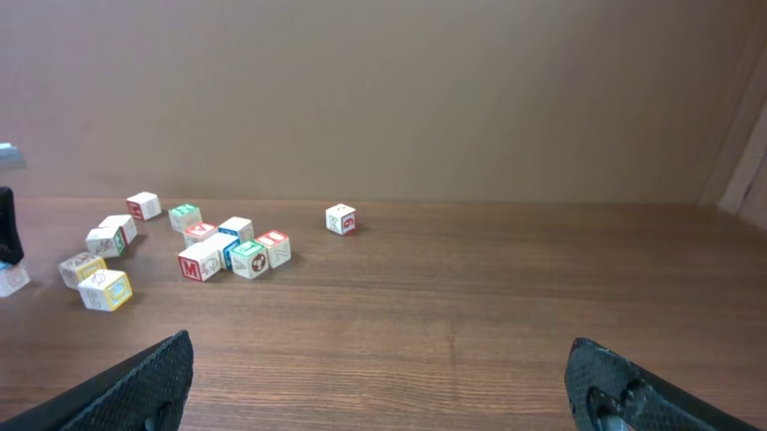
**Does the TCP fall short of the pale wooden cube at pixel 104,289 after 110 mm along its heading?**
yes

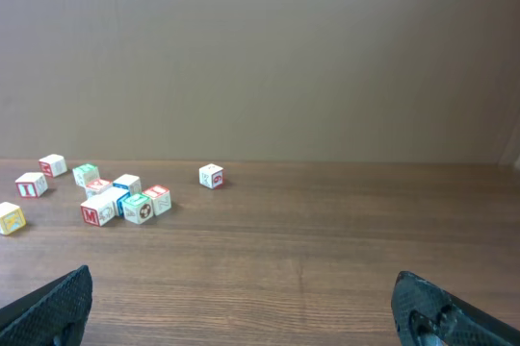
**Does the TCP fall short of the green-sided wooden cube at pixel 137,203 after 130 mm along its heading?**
yes

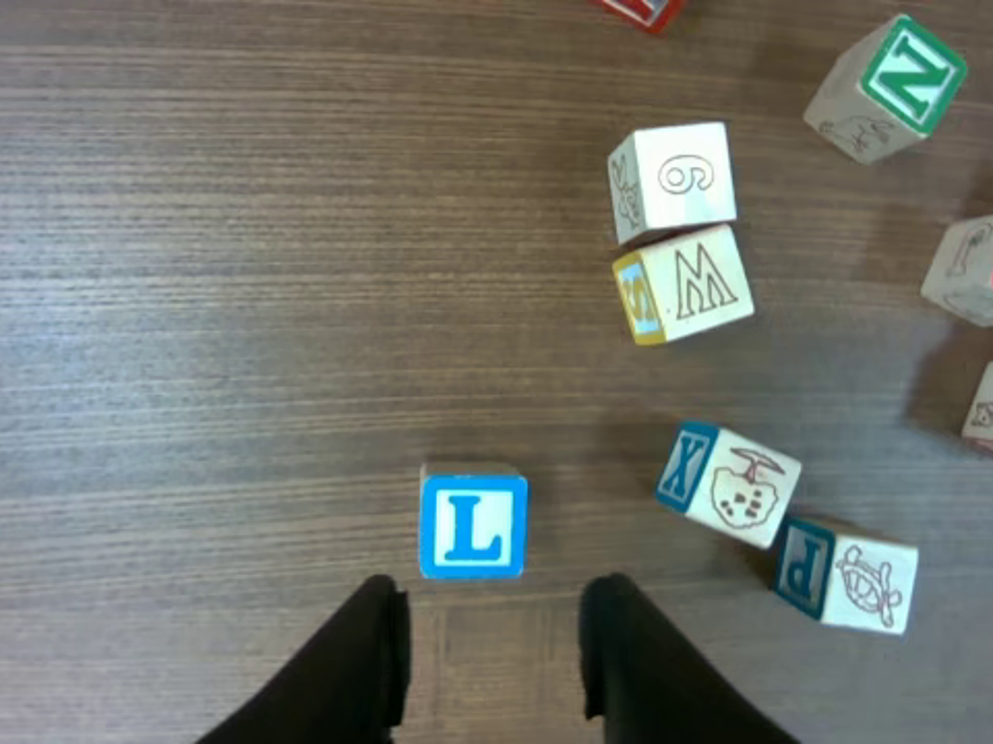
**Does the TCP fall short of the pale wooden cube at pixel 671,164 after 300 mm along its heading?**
no

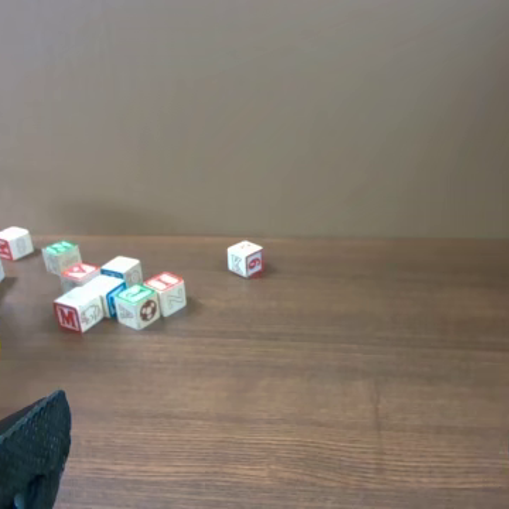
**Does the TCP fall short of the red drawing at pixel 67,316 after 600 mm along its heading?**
no

